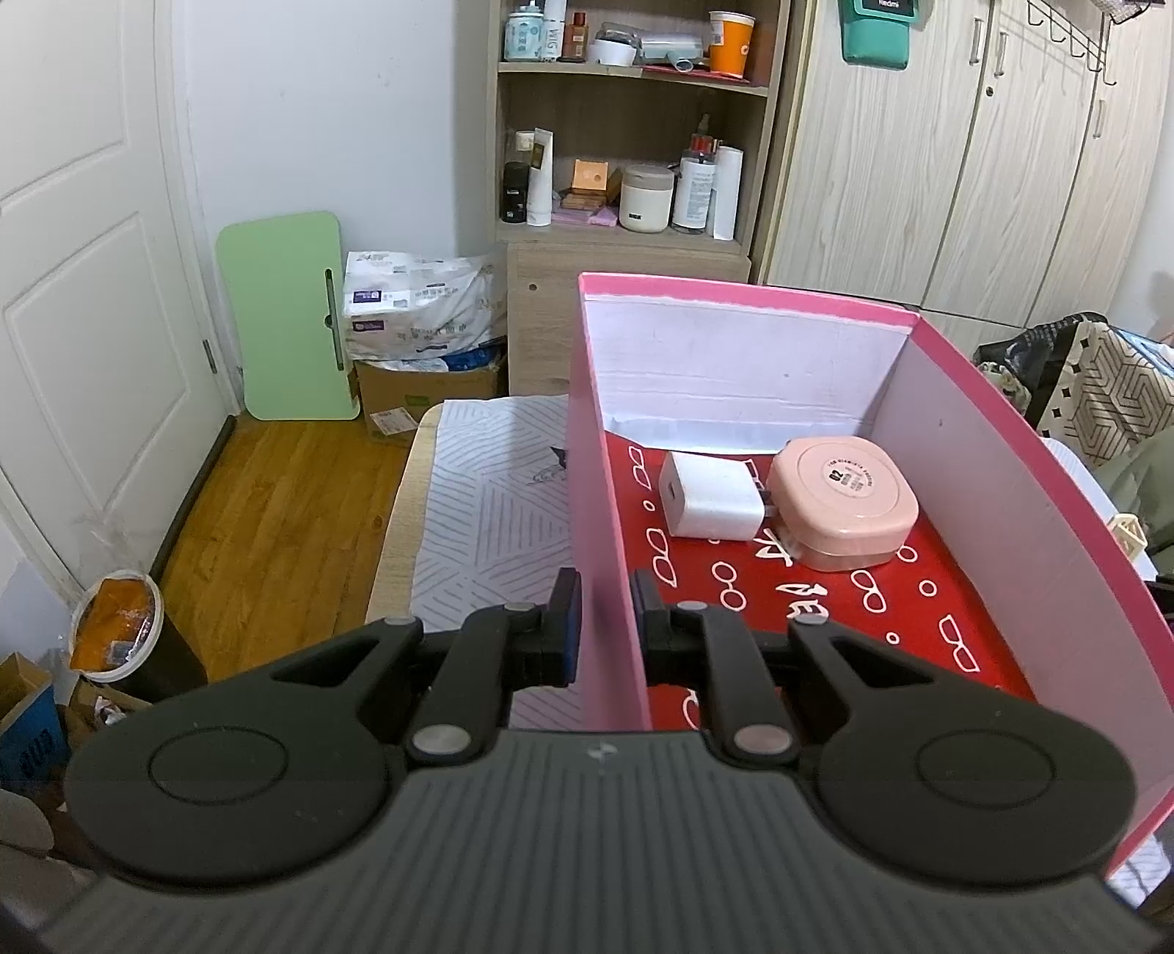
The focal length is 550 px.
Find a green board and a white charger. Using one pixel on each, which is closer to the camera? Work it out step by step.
Green board: pixel (275, 263), depth ≈ 118.4 cm
White charger: pixel (711, 498), depth ≈ 25.5 cm
Depths: 25.5 < 118.4
Answer: white charger
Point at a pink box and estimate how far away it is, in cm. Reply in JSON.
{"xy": [674, 362], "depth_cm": 29.4}
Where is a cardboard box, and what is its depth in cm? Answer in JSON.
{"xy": [397, 398], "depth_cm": 127.7}
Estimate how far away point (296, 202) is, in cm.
112.4
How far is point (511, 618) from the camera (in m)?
0.09
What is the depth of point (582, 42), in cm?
78.7
